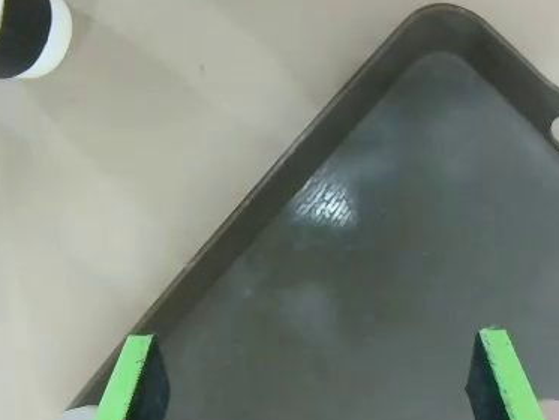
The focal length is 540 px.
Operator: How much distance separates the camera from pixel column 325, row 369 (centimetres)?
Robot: 33.3 centimetres from the camera.
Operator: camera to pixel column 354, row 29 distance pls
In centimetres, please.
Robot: That's 30.6 centimetres.
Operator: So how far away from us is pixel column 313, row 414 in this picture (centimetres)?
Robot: Its depth is about 33.8 centimetres.
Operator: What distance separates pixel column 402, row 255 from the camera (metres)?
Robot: About 0.317 metres from the camera.
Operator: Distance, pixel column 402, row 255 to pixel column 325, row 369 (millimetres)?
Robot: The distance is about 87 millimetres.
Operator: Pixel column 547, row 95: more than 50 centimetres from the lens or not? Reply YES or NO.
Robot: NO
